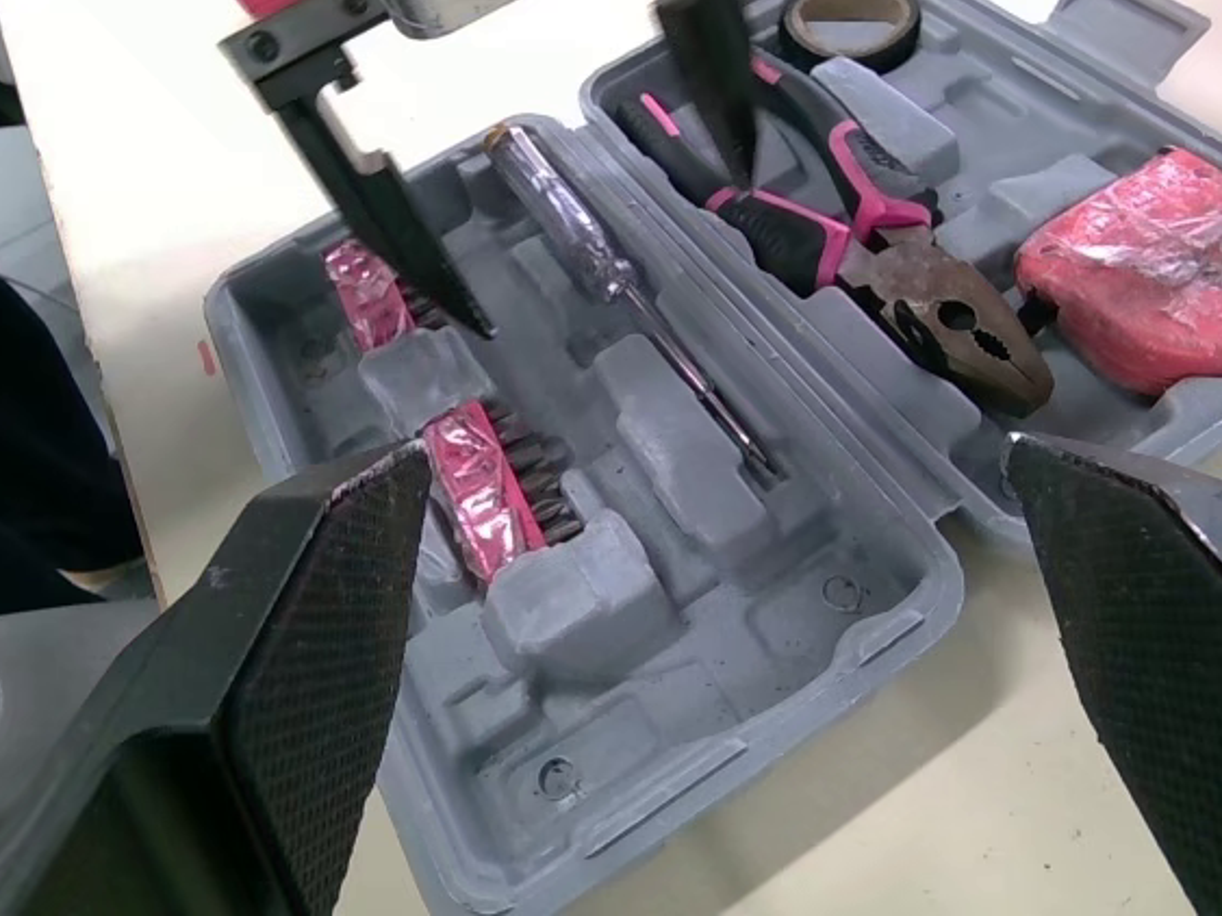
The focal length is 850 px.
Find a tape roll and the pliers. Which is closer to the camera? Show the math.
Tape roll: at (854, 3), depth ≈ 27.5 cm
Pliers: at (936, 307), depth ≈ 20.0 cm
Comparison: 20.0 < 27.5
Closer to the camera: pliers
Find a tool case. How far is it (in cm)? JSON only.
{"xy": [589, 700], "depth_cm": 17.5}
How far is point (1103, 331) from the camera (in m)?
0.19
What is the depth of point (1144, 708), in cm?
7.4
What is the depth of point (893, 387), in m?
0.19
